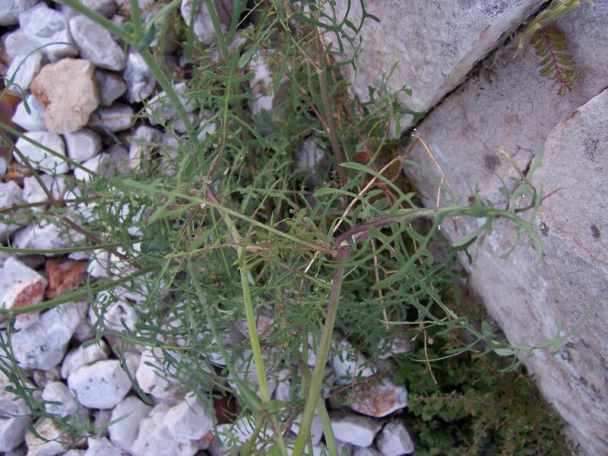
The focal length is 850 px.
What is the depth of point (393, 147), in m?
0.493
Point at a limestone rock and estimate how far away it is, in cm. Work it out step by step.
Location: (64, 99)
Endpoints: (64, 132), (69, 58)
Size in pixels = √((69 - 64)² + (132 - 58)²) = 74 px
Real size ≈ 4.7 cm
Depth = focal length · real size / size in pixels = 850 · 4.7 / 74 = 54.0 cm
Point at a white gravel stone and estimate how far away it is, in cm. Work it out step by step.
Location: (45, 236)
Endpoints: (13, 236), (84, 238)
Size in pixels = √((84 - 13)² + (238 - 236)²) = 71 px
Real size ≈ 4.4 cm
Depth = focal length · real size / size in pixels = 850 · 4.4 / 71 = 52.7 cm
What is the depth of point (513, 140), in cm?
43.0
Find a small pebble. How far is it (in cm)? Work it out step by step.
Location: (99, 384)
Endpoints: (69, 386), (130, 382)
Size in pixels = √((130 - 69)² + (386 - 382)²) = 61 px
Real size ≈ 3.6 cm
Depth = focal length · real size / size in pixels = 850 · 3.6 / 61 = 50.2 cm
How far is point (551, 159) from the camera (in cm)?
41.0
